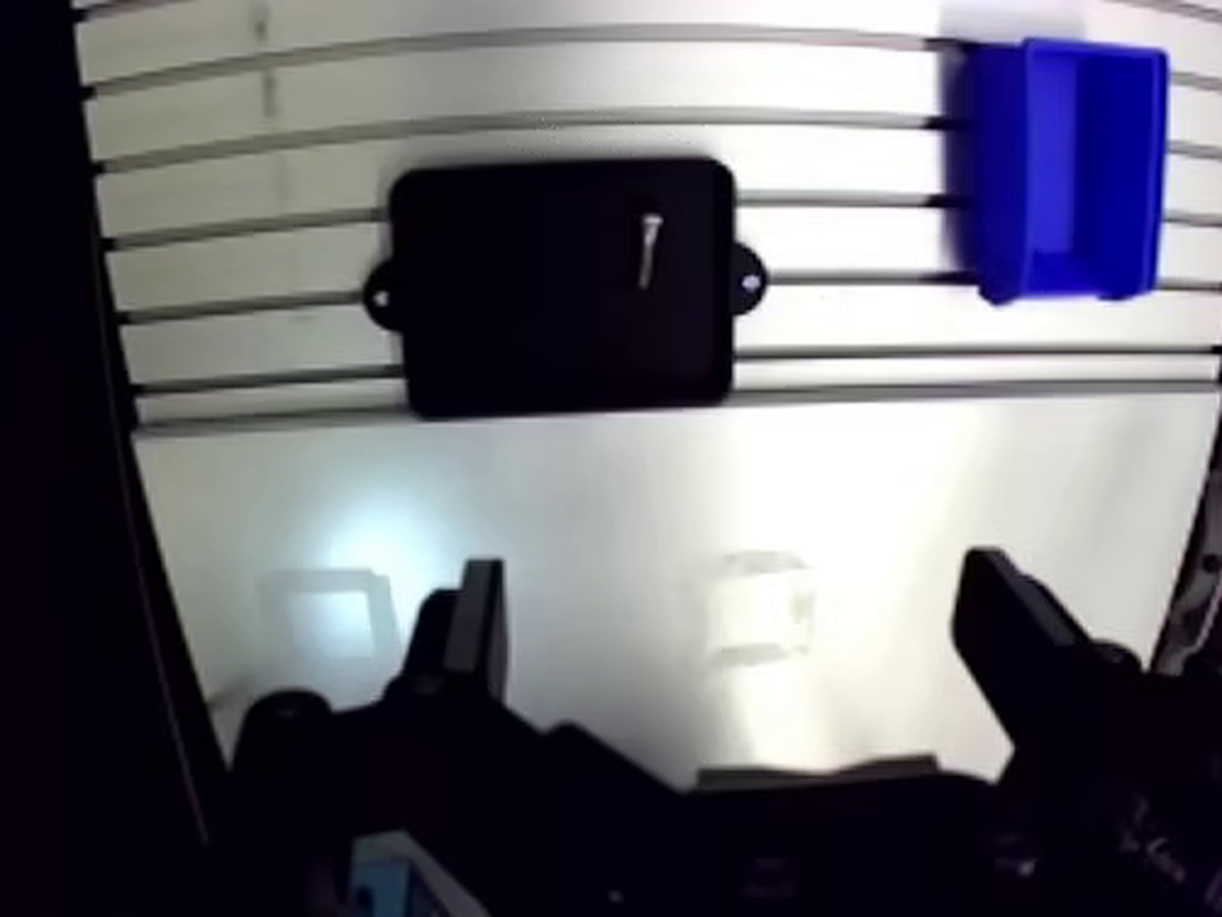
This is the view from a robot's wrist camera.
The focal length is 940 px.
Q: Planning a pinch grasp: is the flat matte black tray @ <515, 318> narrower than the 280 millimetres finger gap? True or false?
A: True.
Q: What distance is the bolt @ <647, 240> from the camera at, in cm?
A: 53.4 centimetres.
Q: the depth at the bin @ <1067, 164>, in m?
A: 0.528 metres.
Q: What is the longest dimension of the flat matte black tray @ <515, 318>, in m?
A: 0.244 metres.
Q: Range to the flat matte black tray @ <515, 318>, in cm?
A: 55.4 centimetres.
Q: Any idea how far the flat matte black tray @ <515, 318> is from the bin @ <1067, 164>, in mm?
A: 375 millimetres.
